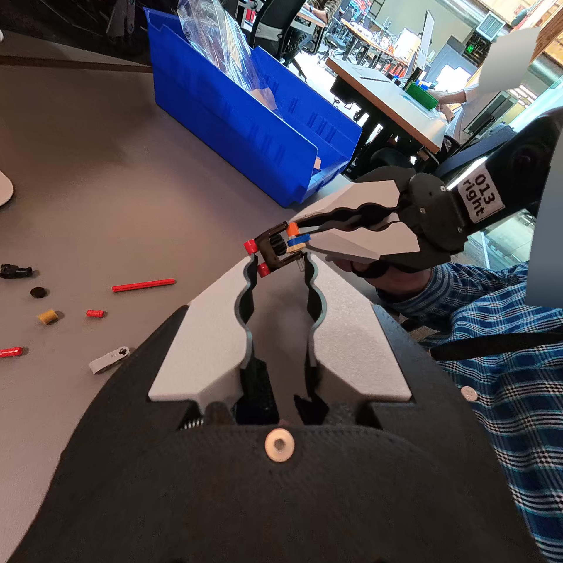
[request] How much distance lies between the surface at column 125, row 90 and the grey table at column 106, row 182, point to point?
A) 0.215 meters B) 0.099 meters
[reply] A
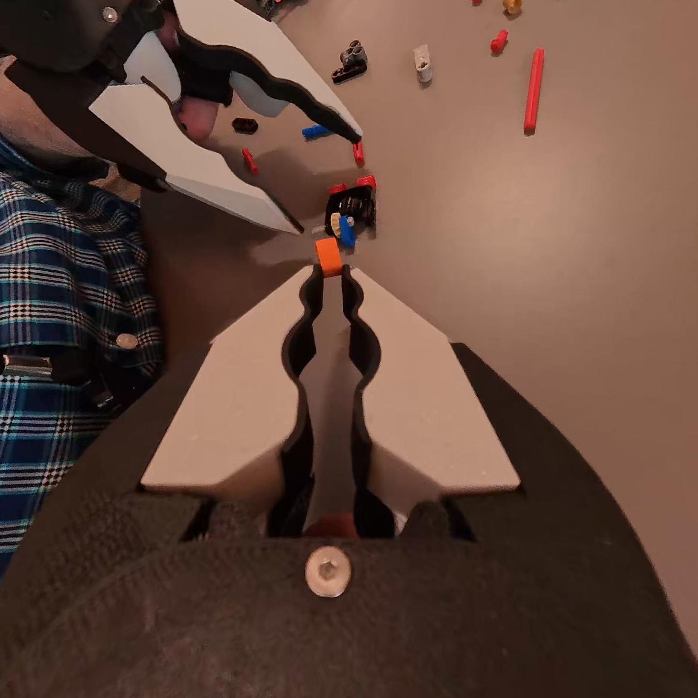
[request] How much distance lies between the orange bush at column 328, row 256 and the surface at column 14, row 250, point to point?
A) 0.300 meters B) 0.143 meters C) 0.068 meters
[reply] B
